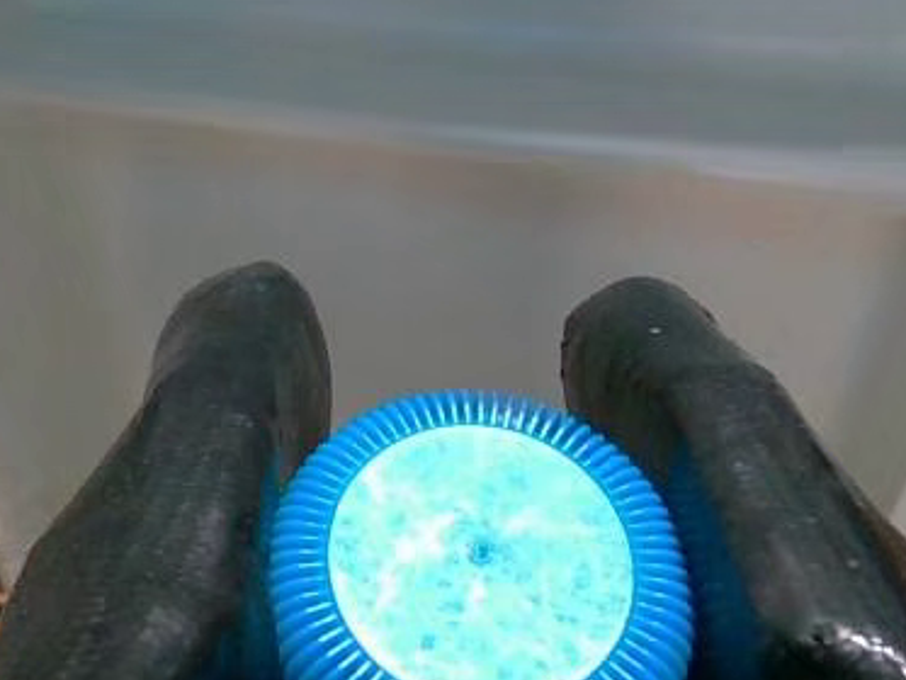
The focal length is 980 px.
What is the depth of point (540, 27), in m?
0.301
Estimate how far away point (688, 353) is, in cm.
8.0
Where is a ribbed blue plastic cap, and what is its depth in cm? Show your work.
Position in the image: (482, 593)
Edge pixels: (275, 624), (688, 624)
Span in pixels = 688 - 275 = 413 px
Physical span ≈ 2.8 cm
Depth = focal length * physical span / span in pixels = 980 * 2.8 / 413 = 6.6 cm
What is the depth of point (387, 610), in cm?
6.6
